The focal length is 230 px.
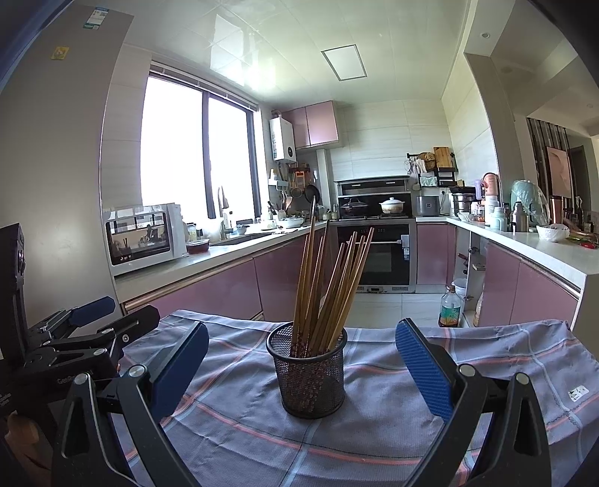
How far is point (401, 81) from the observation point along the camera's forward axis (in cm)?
177.1

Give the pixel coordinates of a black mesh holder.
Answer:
(306, 369)

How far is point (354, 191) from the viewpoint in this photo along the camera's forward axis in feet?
8.96

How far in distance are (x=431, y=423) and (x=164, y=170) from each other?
180.0 cm

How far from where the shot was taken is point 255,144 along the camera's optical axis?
92.09 inches

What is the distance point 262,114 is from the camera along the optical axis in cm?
226.4

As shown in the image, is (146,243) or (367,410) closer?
(367,410)

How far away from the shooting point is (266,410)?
24.2 centimetres

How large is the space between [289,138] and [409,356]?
113.93 inches

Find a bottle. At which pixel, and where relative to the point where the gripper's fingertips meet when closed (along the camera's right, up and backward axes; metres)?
[449,307], offset (1.123, -0.330, -1.315)

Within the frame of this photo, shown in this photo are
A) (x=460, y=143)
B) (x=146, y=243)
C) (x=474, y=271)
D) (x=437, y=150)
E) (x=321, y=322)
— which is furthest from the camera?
(x=437, y=150)

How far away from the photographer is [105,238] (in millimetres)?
437

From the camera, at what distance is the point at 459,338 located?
0.30 meters

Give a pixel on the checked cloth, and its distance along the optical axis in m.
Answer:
(374, 431), 0.190 m

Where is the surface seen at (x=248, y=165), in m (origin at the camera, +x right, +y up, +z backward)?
(-0.580, 1.038, -2.352)

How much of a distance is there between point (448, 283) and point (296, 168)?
2.29m

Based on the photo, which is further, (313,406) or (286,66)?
(286,66)

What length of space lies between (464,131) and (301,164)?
209.2 centimetres

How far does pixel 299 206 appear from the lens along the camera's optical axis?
282.0 centimetres

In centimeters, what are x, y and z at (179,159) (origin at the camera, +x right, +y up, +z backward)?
(-92.2, 76.1, -145.2)
